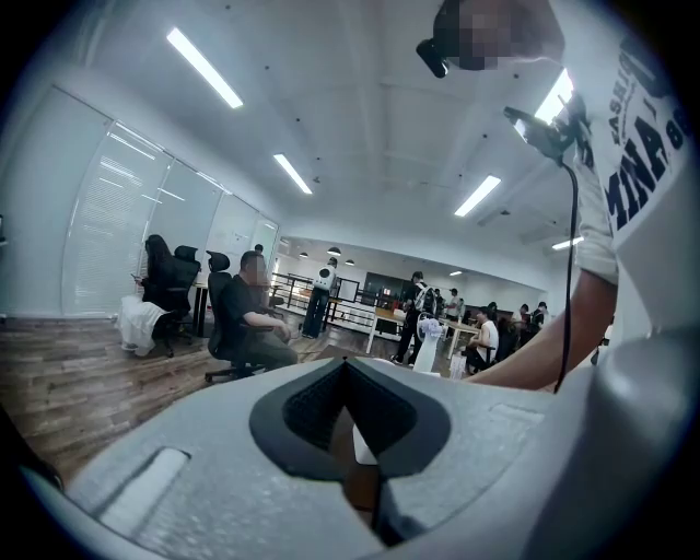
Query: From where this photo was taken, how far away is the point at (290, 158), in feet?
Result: 10.2
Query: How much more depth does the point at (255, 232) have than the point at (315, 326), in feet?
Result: 1.9
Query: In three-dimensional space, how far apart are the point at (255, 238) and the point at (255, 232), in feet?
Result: 0.5
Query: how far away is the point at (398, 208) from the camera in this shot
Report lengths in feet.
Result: 13.2
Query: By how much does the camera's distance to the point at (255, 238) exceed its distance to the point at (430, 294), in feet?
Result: 4.5
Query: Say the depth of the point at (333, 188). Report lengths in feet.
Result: 13.8
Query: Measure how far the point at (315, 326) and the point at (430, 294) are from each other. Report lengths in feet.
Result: 6.8
